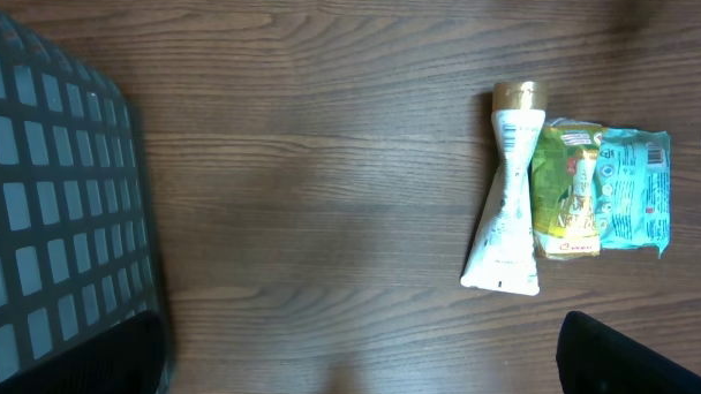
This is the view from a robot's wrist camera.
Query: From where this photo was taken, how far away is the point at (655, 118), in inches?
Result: 15.4 inches
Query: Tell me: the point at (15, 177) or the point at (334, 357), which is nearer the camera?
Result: the point at (15, 177)
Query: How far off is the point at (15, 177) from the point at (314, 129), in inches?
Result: 9.6 inches
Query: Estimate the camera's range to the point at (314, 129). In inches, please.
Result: 15.5 inches
